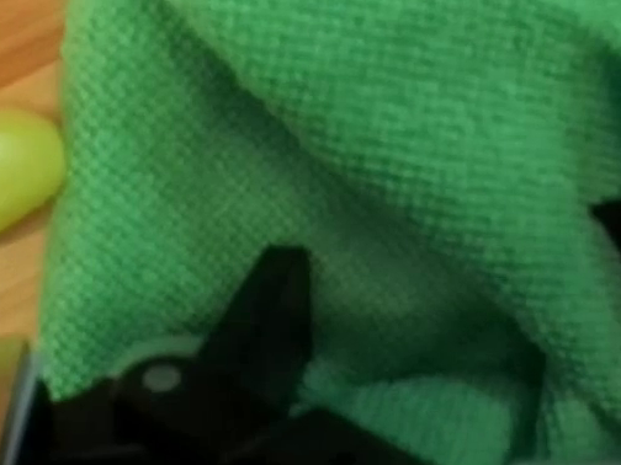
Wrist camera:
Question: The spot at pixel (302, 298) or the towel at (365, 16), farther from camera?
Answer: The spot at pixel (302, 298)

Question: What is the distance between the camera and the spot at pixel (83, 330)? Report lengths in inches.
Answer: 6.1 inches

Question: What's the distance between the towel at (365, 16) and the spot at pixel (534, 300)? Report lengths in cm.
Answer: 5.1 centimeters

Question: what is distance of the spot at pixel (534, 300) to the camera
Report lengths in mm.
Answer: 139 millimeters

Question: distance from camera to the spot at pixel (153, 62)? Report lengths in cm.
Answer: 14.3 centimeters

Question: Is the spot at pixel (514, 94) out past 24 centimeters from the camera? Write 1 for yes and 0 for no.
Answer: 0

